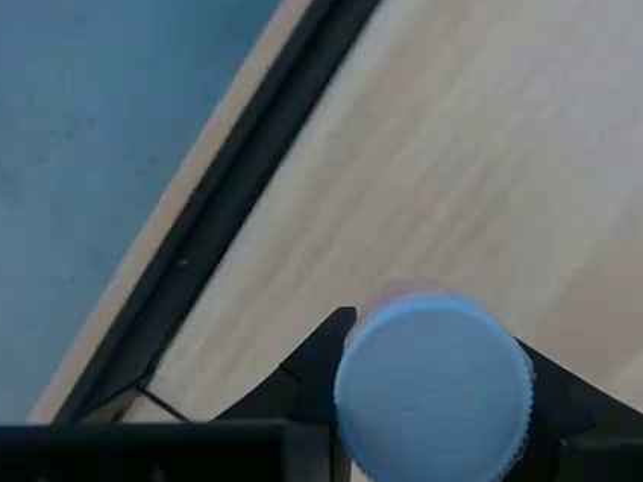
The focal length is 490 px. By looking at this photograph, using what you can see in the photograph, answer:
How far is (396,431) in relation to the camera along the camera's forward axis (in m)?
0.060

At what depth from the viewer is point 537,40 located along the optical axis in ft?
0.450

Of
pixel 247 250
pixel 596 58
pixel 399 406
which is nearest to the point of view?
pixel 399 406

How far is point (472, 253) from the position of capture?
0.488 ft

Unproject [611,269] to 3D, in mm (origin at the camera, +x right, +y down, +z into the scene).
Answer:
(87, 8, 139)

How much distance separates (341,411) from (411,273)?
9.6 centimetres

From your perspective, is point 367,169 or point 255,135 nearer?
point 367,169

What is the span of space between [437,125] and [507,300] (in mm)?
58

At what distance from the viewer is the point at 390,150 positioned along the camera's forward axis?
0.151m

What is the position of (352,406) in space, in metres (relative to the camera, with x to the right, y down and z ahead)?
(0.004, 0.021, 0.063)

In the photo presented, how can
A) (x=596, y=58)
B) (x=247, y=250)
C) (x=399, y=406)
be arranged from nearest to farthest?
(x=399, y=406)
(x=596, y=58)
(x=247, y=250)

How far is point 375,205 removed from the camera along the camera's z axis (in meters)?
0.154

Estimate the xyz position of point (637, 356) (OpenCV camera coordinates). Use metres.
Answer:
(0.097, 0.036, 0.140)

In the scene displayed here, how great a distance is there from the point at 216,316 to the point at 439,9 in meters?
0.121

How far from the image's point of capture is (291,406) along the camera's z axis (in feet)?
0.209

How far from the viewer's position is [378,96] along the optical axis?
5.91 inches

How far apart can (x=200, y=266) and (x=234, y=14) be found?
777 mm

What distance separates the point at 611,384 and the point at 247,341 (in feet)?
0.389

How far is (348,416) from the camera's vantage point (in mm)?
62

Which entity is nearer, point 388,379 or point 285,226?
point 388,379

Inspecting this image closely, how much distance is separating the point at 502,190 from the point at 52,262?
1002 mm

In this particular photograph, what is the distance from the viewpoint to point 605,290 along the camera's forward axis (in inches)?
5.53

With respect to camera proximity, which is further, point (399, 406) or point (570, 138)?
point (570, 138)
